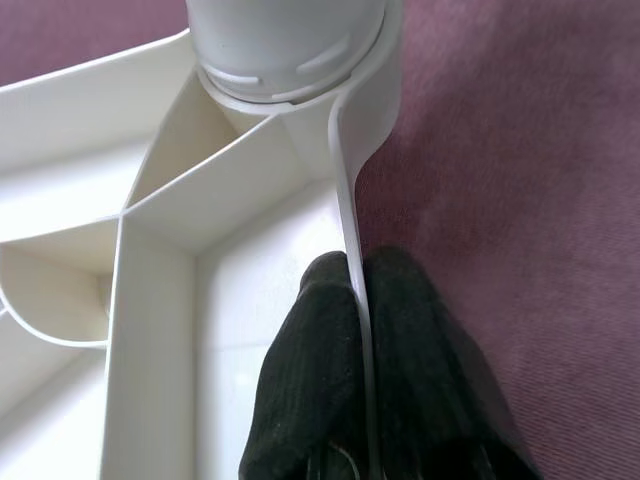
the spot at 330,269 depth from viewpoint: 7.9 centimeters
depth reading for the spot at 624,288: 12.4 centimeters
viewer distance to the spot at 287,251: 13.8 centimeters
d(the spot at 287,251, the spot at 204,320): 3.8 centimeters
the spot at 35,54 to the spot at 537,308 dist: 31.4 centimeters
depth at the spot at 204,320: 14.0 centimeters
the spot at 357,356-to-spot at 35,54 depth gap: 19.4 centimeters
